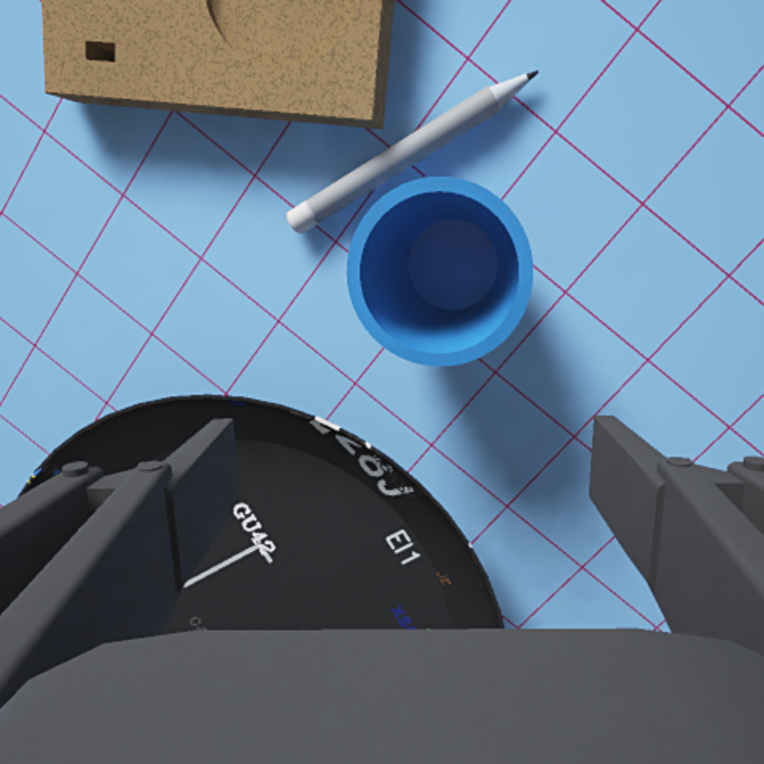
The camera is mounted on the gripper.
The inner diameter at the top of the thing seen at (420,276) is 0.047 m.
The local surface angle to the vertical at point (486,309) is 13°.
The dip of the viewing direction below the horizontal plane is 72°.
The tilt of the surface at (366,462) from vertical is 51°.
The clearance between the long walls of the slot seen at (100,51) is 0.006 m.
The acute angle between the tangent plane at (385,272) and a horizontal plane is 81°.
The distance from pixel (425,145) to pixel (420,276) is 0.045 m.
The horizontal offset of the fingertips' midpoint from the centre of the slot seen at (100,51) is 0.170 m.
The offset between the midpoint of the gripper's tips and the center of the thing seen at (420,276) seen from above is 0.046 m.
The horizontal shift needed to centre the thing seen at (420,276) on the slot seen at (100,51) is 0.144 m.
